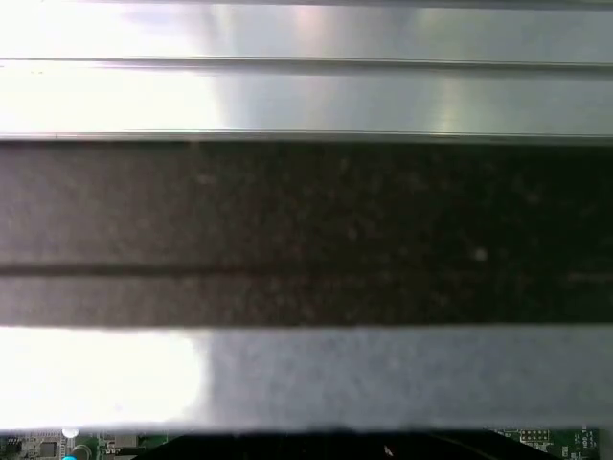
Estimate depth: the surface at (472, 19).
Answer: roughly 0.200 m
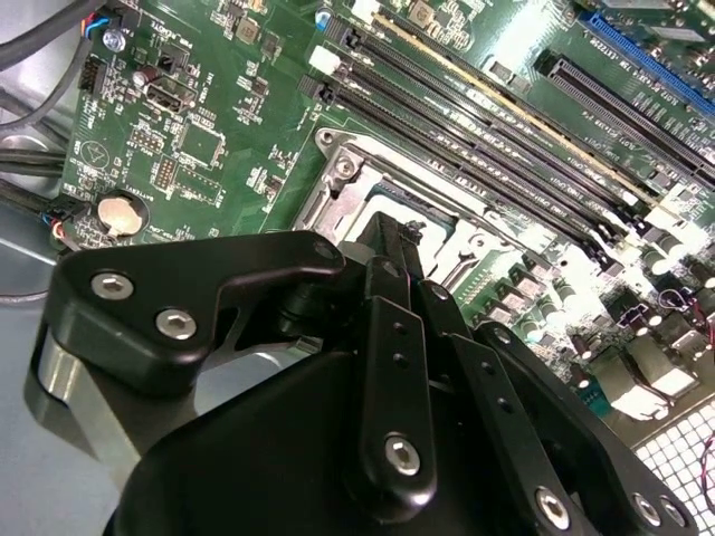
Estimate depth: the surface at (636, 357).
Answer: roughly 0.225 m
